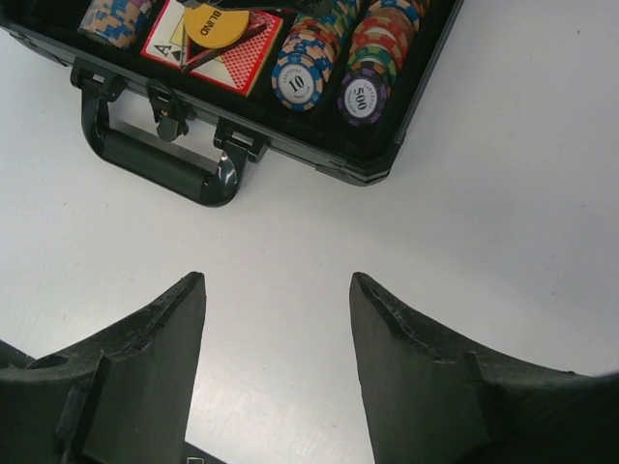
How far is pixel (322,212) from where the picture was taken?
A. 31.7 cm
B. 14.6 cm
A
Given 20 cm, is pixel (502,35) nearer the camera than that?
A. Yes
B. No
B
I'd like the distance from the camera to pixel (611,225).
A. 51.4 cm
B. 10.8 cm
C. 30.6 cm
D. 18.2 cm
C
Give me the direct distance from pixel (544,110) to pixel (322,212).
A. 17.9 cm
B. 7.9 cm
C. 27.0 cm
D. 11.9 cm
A
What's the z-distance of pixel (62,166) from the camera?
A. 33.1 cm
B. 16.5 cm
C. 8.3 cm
A
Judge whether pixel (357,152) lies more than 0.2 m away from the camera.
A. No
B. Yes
B
